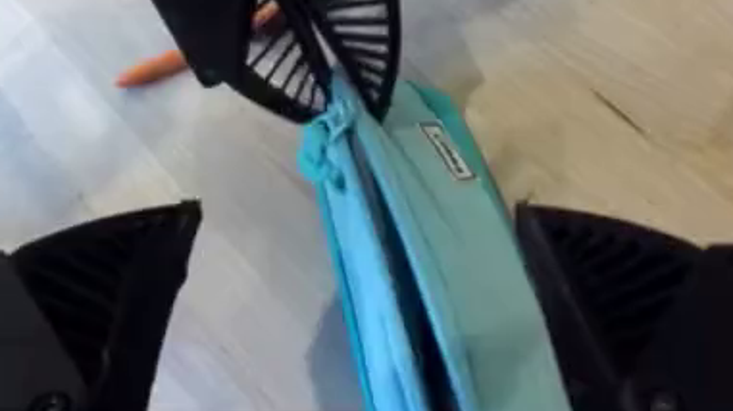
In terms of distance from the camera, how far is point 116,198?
392mm

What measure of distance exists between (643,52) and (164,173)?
0.842 ft

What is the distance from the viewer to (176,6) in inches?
9.42

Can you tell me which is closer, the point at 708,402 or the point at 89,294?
the point at 708,402

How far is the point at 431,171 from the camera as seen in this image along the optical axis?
0.283 metres

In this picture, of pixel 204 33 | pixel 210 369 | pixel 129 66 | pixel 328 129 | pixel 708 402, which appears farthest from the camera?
pixel 129 66

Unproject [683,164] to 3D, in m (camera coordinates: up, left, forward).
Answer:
(0.019, -0.146, 0.327)

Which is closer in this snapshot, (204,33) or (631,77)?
(204,33)

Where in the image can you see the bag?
[429, 298]

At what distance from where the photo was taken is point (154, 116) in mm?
394

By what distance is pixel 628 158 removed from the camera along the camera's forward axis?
0.333 m

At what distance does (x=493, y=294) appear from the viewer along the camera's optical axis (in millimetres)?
267

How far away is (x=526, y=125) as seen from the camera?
13.62 inches

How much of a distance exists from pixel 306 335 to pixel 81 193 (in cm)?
15.5

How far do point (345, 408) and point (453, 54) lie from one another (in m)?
0.184

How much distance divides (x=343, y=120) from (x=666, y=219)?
16.3 centimetres

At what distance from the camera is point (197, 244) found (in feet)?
1.235

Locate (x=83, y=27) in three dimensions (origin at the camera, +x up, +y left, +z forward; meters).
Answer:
(0.107, 0.171, 0.414)
